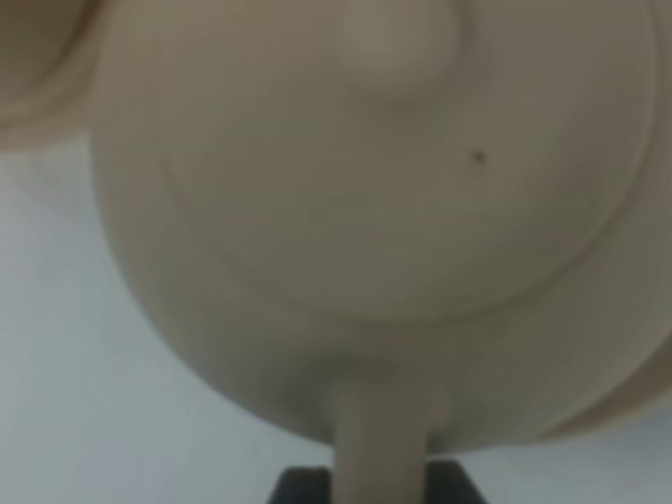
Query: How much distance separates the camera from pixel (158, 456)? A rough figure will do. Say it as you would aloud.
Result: eighteen centimetres
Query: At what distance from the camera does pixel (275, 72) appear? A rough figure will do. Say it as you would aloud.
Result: thirteen centimetres
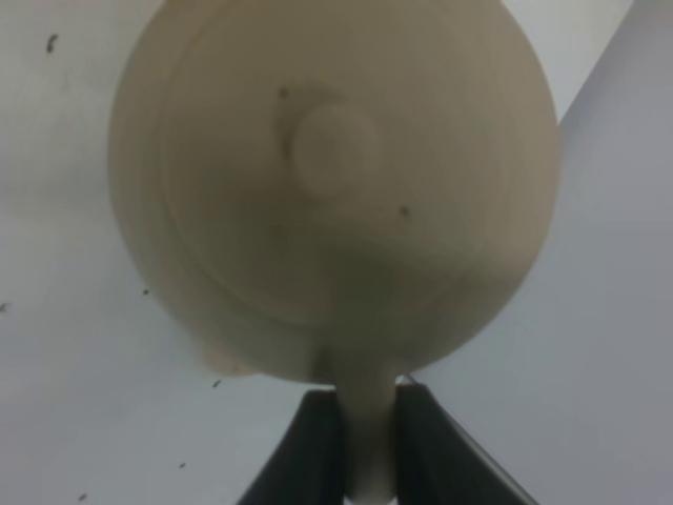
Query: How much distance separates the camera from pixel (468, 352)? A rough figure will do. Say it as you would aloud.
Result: fifty-five centimetres
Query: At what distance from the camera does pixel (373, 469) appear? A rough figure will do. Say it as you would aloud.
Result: ten centimetres
